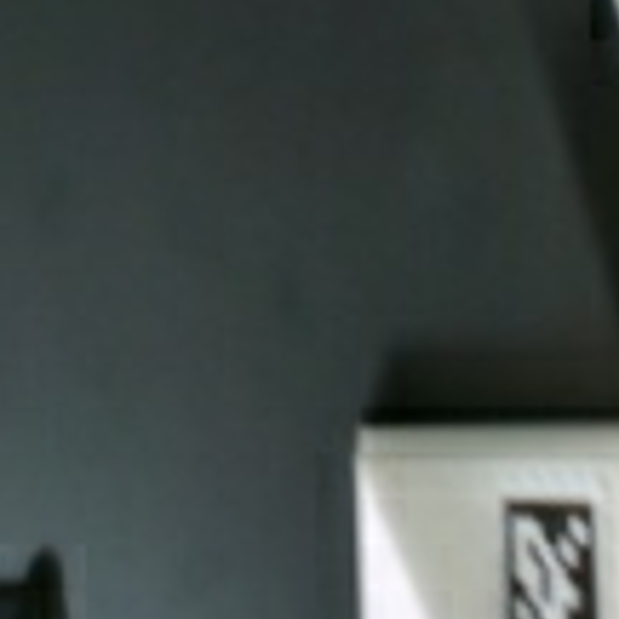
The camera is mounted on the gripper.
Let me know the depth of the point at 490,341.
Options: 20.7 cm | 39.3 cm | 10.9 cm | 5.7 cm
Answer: 20.7 cm
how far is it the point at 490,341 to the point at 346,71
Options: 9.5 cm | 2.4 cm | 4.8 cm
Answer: 4.8 cm
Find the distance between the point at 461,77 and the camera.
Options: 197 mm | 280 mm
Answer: 197 mm
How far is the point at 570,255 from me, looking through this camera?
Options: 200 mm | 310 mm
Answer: 200 mm
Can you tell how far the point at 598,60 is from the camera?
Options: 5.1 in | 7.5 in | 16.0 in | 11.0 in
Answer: 7.5 in
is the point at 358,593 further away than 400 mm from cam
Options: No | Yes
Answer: No
